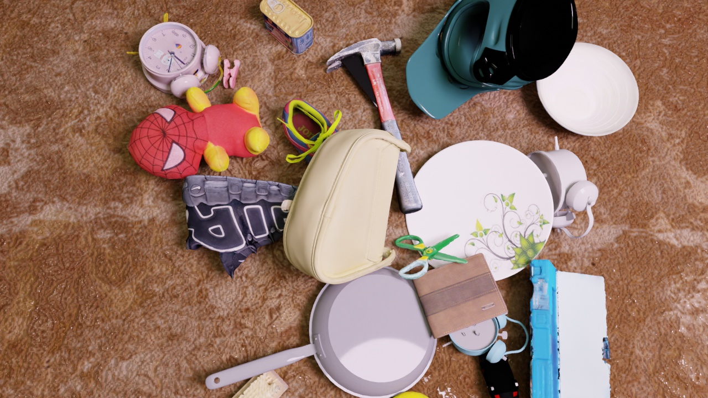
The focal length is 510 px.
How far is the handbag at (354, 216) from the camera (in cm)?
74.8
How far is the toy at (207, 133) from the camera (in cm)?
81.9
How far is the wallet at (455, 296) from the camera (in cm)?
76.4
